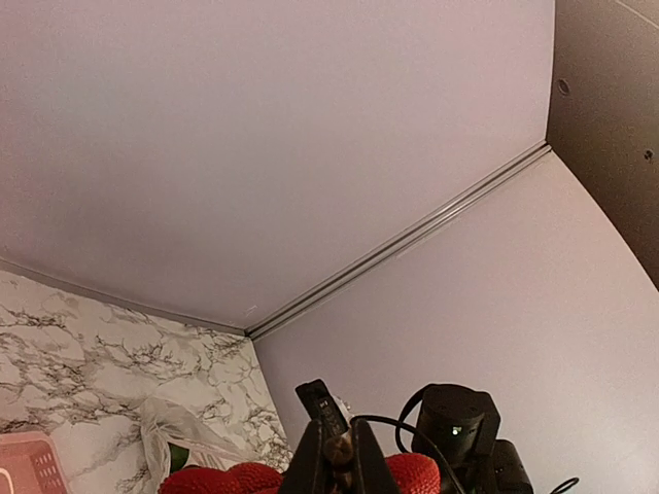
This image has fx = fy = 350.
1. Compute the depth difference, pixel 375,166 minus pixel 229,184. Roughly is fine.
Relative to pixel 229,184, pixel 375,166 is further back by 0.11 m.
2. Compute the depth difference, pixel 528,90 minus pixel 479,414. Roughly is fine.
Relative to pixel 479,414, pixel 528,90 is further back by 0.34 m.
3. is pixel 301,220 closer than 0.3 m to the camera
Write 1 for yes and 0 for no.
0
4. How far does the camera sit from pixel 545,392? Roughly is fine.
Looking through the camera, pixel 545,392 is about 0.61 m away.
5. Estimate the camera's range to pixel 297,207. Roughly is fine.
The distance from the camera to pixel 297,207 is 0.61 m.
